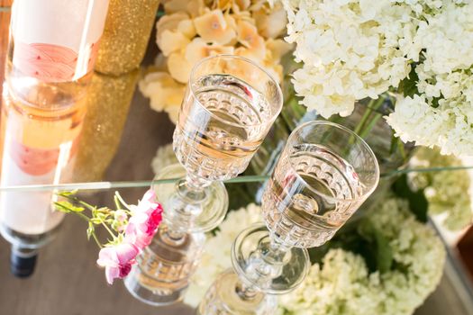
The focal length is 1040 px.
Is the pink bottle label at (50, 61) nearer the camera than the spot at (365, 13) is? no
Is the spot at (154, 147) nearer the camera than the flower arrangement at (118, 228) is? no
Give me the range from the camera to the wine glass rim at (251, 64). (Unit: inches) That's 35.2 in.
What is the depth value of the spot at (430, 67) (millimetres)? It's about 819 mm away.
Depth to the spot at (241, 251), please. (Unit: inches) 37.6 in, roughly.
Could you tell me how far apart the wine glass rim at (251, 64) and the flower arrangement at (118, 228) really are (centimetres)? That's roughly 18.1 cm.
